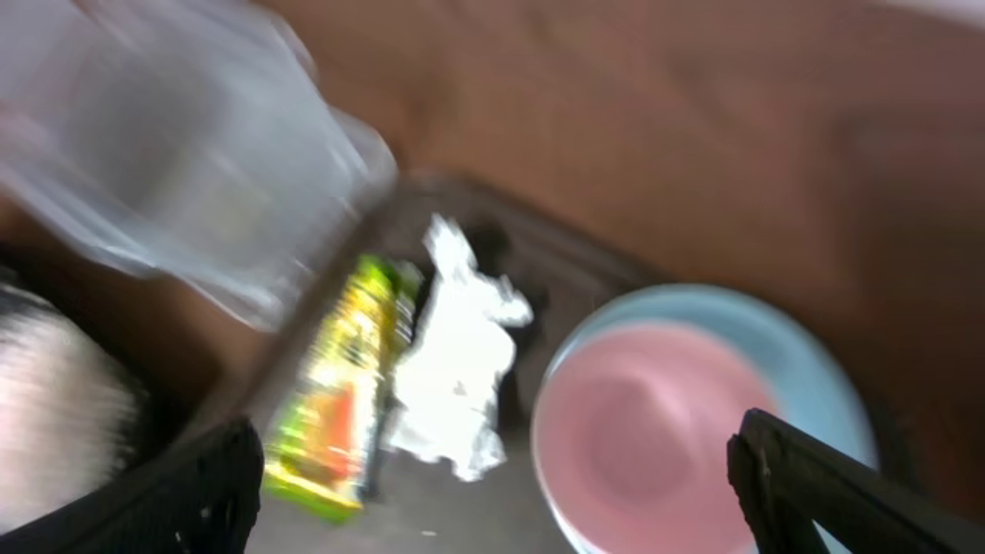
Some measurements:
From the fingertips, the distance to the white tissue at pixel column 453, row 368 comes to 0.154 m.
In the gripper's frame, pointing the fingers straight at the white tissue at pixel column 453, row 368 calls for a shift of 0.018 m left and 0.074 m down.
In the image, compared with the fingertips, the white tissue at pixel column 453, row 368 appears higher.
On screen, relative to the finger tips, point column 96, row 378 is higher.
